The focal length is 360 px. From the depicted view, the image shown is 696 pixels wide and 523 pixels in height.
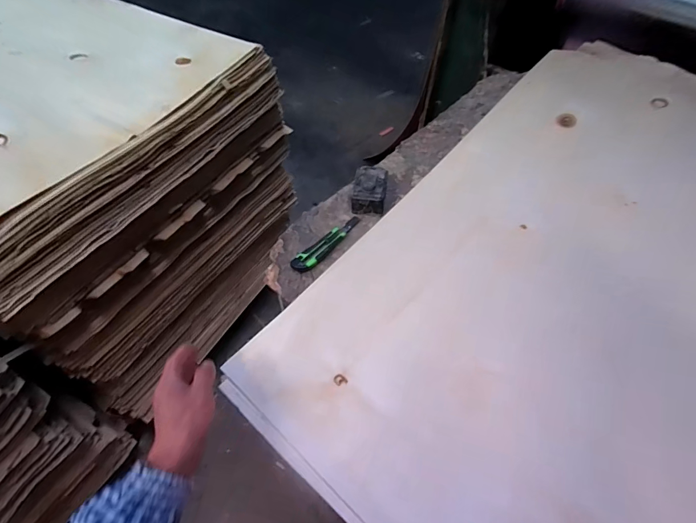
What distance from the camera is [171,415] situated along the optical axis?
0.394m

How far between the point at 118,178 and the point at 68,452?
2.125ft

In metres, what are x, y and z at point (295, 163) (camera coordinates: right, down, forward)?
(-0.296, -0.551, 2.025)

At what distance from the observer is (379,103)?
2477 mm

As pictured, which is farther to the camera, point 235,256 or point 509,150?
point 235,256

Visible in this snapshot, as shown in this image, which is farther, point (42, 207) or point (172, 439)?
point (42, 207)

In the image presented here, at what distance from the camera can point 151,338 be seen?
1.033 m

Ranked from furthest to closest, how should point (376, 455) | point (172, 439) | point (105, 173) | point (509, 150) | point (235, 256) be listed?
1. point (235, 256)
2. point (509, 150)
3. point (105, 173)
4. point (376, 455)
5. point (172, 439)

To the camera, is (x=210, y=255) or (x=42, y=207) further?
(x=210, y=255)

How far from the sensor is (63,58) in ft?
3.155

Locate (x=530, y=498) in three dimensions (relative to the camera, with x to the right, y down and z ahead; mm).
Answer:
(220, 284, 434)

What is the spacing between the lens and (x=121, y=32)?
3.383 ft

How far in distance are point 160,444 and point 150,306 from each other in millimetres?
685

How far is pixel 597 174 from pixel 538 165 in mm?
117

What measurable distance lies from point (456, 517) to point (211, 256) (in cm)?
92.7

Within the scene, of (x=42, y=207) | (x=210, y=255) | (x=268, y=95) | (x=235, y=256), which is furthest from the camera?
(x=235, y=256)

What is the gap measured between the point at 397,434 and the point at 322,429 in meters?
0.101

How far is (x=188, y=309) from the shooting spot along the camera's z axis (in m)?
1.128

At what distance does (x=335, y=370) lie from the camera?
53.1cm

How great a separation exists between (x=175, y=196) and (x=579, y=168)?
929 millimetres

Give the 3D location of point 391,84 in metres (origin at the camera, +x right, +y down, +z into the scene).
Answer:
(0.313, -1.284, 2.628)

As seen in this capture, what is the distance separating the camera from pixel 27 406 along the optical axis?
0.728m

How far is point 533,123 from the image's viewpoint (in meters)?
0.854
